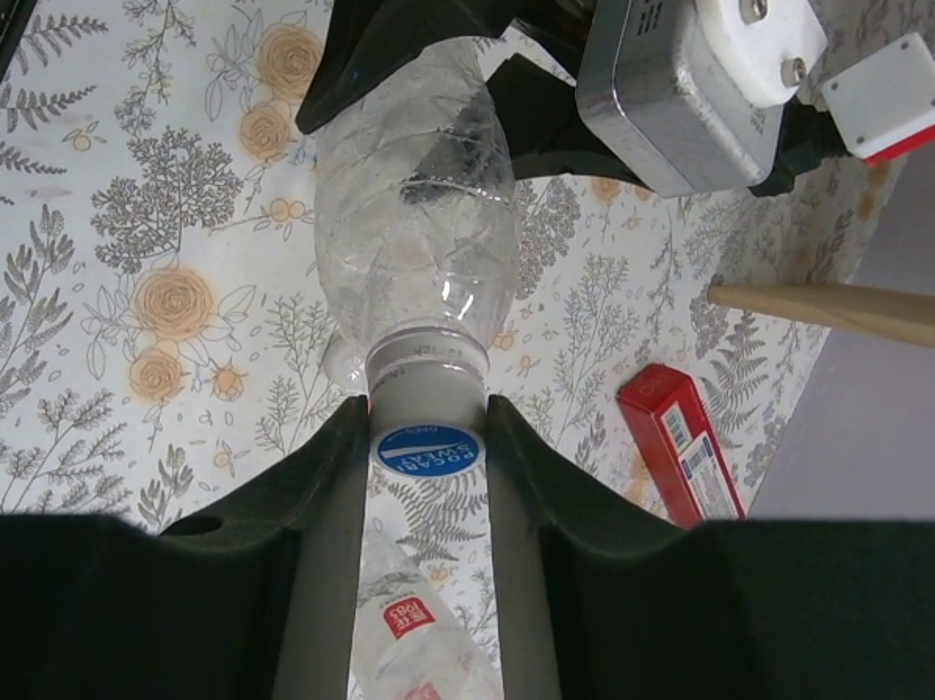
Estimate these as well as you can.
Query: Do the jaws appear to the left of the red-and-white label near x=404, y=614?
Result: no
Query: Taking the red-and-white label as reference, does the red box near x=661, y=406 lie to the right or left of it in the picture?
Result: right
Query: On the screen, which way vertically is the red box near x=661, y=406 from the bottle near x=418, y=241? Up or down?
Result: down
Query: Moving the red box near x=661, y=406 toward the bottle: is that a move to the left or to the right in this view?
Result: left
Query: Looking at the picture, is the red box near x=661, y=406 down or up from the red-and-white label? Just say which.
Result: up
